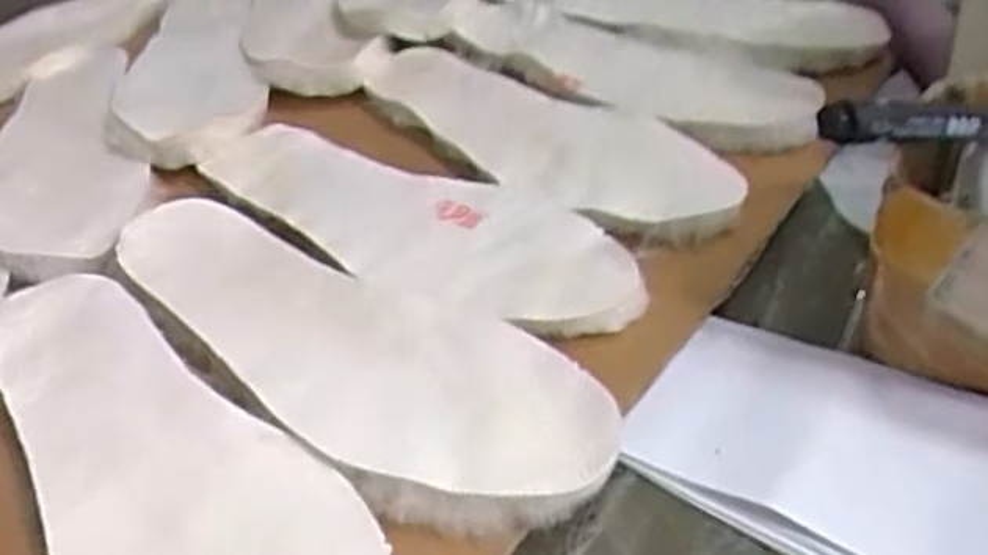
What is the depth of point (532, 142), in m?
0.546
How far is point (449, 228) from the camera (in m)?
0.488
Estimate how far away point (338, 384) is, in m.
0.414
